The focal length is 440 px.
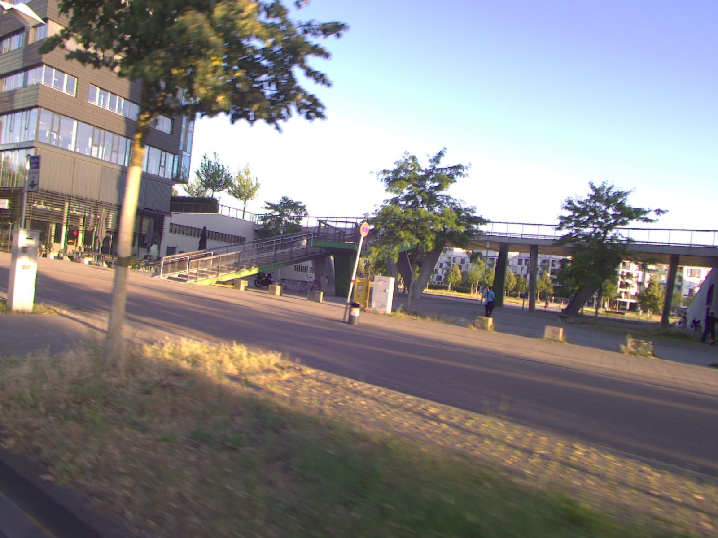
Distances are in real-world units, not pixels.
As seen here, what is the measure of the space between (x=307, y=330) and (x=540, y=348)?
7078 mm

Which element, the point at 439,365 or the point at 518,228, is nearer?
the point at 439,365

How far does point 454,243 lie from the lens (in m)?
19.7

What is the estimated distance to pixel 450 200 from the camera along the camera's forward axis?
20.4 meters

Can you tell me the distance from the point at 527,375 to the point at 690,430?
293cm

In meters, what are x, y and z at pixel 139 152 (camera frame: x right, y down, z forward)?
(-2.26, -1.16, 4.50)

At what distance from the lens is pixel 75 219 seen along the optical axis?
114 feet

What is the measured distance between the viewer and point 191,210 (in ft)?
161

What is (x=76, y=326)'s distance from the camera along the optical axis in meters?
8.43

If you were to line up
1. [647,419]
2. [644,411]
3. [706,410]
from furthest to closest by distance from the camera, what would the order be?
[706,410] → [644,411] → [647,419]

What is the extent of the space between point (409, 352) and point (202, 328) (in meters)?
4.91

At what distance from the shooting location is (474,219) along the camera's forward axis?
19476 mm

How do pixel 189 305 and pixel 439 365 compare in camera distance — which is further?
pixel 189 305

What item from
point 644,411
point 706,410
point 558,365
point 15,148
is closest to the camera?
point 644,411

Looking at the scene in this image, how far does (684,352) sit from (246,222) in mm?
43647

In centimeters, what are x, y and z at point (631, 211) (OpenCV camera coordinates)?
(1747, -351, 2943)

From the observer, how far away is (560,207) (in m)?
30.1

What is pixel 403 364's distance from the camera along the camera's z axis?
29.5 ft

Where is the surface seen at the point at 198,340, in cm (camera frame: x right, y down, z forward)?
(-329, 139, 885)

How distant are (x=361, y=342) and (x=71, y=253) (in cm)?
3407

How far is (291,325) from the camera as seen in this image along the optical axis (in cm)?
1241

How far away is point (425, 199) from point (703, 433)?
1383 cm

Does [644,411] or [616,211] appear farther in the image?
[616,211]
